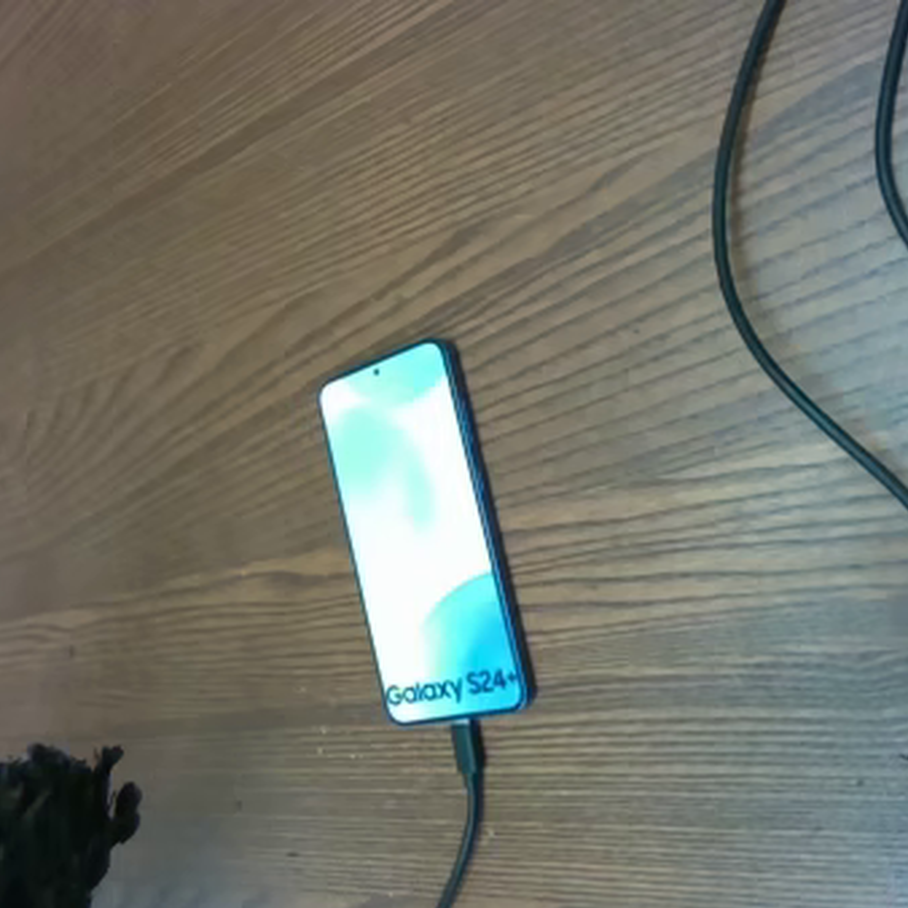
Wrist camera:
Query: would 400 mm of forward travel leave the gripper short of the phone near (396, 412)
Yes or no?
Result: No.
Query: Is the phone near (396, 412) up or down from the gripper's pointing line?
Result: Down.
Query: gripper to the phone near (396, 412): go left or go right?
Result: left
